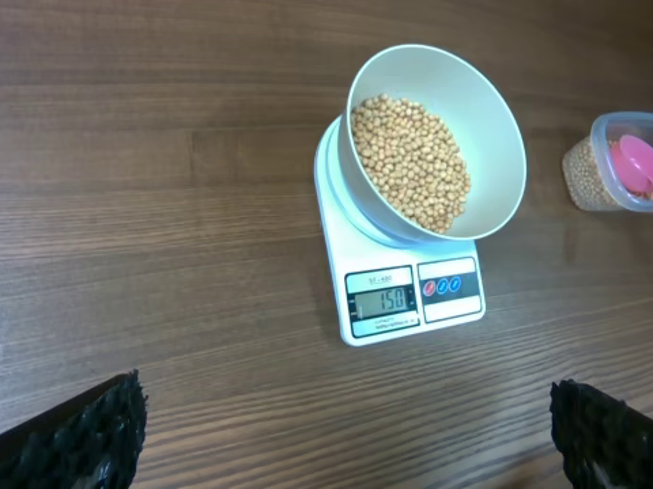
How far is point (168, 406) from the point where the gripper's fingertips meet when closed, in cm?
27.3

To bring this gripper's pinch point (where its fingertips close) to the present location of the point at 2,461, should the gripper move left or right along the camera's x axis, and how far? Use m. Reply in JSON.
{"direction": "left", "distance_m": 0.050}

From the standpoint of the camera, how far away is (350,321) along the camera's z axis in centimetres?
36.9

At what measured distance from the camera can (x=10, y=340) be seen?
0.306 m

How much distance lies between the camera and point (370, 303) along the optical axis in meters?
0.378

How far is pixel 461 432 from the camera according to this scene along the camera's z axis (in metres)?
0.396

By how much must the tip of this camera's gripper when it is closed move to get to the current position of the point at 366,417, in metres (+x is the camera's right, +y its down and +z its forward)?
(0.028, 0.113, 0.276)

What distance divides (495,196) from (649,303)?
318mm

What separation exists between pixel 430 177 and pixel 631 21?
57.6cm

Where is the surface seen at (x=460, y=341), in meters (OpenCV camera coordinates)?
(0.130, 0.094, 0.419)

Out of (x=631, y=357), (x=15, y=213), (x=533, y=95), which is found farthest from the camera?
(x=533, y=95)

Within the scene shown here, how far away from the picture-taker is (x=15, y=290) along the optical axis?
31.4cm

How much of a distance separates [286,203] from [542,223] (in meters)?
0.302

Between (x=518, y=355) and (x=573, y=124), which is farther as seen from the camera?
(x=573, y=124)

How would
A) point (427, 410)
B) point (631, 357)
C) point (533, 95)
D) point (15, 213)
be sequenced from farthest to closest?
1. point (533, 95)
2. point (631, 357)
3. point (427, 410)
4. point (15, 213)

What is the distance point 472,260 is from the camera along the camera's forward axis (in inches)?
16.58

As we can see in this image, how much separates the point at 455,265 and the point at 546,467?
0.727ft

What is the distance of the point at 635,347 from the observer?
0.497 meters

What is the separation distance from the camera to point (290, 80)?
1.408 ft

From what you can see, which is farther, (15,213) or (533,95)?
(533,95)

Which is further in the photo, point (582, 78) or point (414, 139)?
point (582, 78)

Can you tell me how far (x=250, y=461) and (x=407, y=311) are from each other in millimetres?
174

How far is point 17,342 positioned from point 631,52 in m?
0.846

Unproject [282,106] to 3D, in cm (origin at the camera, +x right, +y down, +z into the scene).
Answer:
(-4.1, -13.0, 41.9)

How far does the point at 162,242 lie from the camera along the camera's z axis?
0.353 meters

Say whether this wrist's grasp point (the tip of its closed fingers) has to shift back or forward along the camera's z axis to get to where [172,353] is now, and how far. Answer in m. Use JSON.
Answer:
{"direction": "forward", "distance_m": 0.240}

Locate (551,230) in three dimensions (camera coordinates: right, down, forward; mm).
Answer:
(263, -17, 496)
